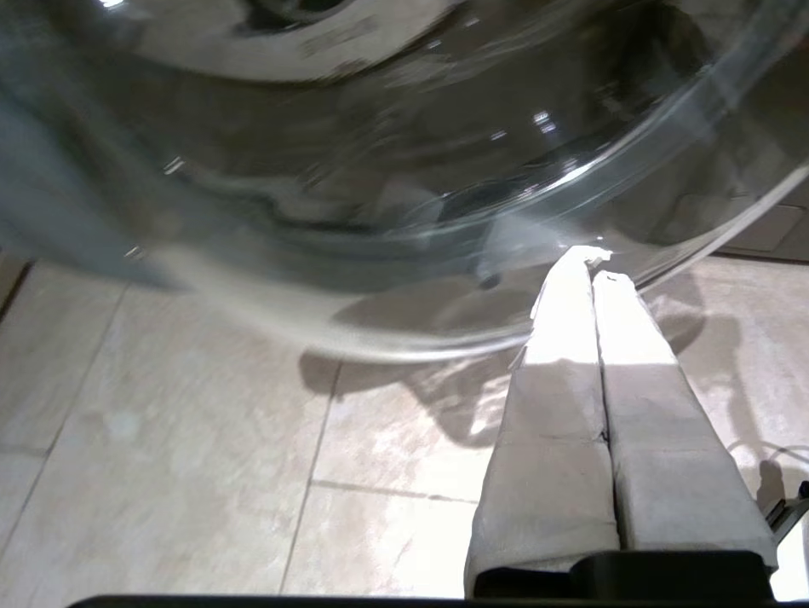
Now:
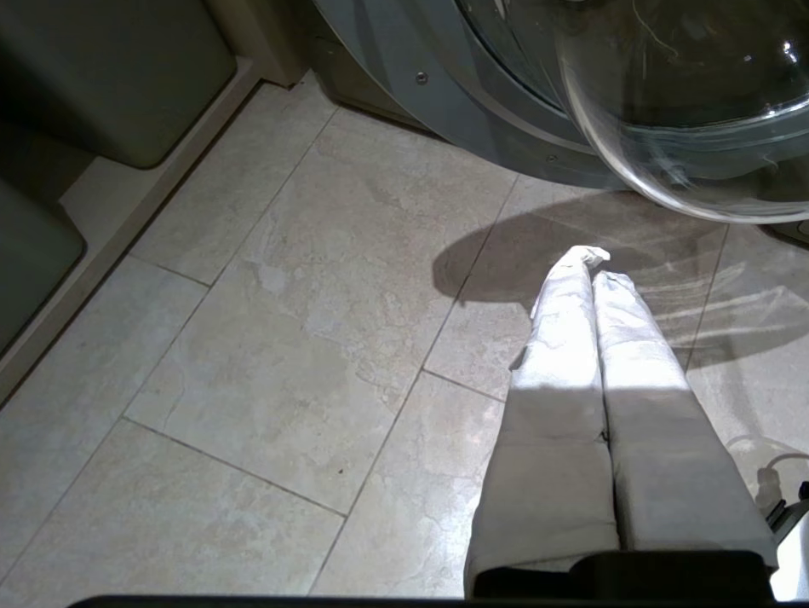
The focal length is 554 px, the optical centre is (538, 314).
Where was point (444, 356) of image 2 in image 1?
[331, 462]
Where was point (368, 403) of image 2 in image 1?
[258, 536]
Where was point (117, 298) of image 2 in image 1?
out of view
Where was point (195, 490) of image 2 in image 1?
out of view
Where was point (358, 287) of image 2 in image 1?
[222, 409]
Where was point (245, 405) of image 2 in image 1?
[117, 578]
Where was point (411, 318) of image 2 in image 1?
[288, 429]
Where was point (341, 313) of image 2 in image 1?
[209, 443]
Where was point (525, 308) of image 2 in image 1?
[408, 385]
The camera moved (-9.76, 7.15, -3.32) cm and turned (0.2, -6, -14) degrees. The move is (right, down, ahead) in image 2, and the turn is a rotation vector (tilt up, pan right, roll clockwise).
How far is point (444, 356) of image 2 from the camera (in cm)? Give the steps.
In image 1: (331, 462)
Lens distortion: small
Without the rotation = (331, 462) rotated by (-0.2, 6, 14) degrees = (366, 413)
Shift in x = 366 - 444 = -78 px
Pixels from centre = 366 - 538 = -172 px
Depth = (focal length · move right - pixels from centre · move ahead) / shift = (554 · (-9.76) - (-172) · (-3.32)) / (-78) = (-5407.04 - 571.04) / (-78) = -5978.08 / (-78) = 76.6 cm
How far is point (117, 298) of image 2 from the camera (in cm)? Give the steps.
In image 1: out of view, so can't triangulate
Depth ≈ 78.4 cm
